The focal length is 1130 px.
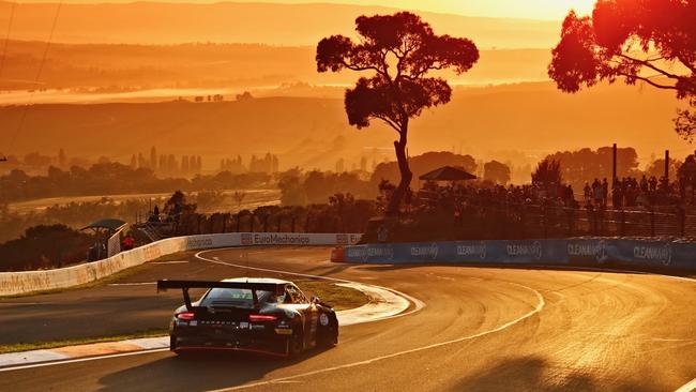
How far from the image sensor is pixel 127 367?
17.5 m

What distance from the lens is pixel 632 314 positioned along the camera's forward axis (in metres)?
27.1

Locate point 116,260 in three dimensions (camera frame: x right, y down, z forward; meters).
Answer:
(-11.19, 3.13, 54.34)

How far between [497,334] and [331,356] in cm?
512

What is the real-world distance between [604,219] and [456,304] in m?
23.3

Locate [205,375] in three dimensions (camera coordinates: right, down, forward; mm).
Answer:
(-2115, 2654, 16656)

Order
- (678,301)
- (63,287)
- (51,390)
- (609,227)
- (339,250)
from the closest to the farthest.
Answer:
(51,390) → (678,301) → (63,287) → (609,227) → (339,250)

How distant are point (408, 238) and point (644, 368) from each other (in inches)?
2096

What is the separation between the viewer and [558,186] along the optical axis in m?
63.1

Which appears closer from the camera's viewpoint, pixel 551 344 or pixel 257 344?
pixel 257 344

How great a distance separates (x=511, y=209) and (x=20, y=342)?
4323 centimetres

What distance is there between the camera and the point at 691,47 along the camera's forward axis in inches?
2234

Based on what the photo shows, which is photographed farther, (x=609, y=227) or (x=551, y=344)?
(x=609, y=227)

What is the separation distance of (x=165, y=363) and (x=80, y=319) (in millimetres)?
9035

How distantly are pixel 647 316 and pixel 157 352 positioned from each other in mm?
12483

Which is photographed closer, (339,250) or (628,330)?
(628,330)

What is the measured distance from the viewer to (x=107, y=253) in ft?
196

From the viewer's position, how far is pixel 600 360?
1908 cm

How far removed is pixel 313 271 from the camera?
54.3m

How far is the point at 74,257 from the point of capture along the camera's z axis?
7744 centimetres

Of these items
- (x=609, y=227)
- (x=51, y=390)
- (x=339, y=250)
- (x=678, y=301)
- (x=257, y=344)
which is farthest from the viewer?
(x=339, y=250)

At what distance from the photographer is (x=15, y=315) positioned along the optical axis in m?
27.6

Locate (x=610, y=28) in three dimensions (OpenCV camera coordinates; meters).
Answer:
(13.58, -8.66, 58.16)
